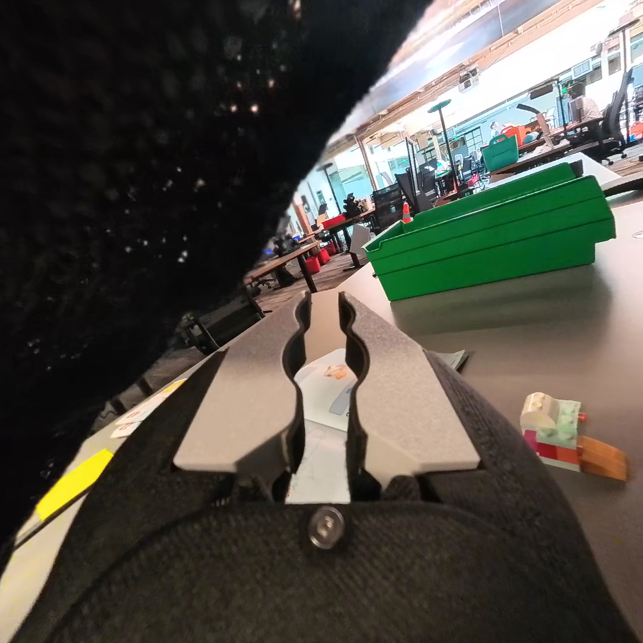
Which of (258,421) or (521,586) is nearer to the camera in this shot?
(521,586)

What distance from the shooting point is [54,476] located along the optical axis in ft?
0.277

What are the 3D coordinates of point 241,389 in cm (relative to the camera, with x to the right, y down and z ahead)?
(-2.2, 1.8, 8.2)

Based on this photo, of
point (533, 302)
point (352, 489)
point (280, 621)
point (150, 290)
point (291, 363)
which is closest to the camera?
point (280, 621)

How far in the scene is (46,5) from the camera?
4.2 centimetres

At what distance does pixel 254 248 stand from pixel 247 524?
0.058 m

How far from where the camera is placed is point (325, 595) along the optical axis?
4.3 cm

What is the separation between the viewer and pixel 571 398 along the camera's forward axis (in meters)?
0.191

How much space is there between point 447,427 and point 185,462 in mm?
60

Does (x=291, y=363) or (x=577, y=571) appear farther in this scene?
(x=291, y=363)

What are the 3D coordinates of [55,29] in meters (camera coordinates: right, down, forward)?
(-0.037, -0.041, 0.043)

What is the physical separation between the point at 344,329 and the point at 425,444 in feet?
0.212

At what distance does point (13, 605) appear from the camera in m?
0.221

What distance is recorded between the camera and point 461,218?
1.230 ft

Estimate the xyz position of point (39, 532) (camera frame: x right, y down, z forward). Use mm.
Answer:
(-270, 202, 293)

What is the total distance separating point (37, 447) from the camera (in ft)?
0.239

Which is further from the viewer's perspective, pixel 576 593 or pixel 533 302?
pixel 533 302

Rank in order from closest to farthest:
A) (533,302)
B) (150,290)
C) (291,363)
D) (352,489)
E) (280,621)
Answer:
(280,621)
(150,290)
(291,363)
(352,489)
(533,302)

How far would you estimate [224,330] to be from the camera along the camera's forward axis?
7.114ft

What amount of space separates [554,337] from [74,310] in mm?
318

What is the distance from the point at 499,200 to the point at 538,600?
60.2 cm

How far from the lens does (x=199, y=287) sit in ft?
0.238

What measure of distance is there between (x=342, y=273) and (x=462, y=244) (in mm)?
4605
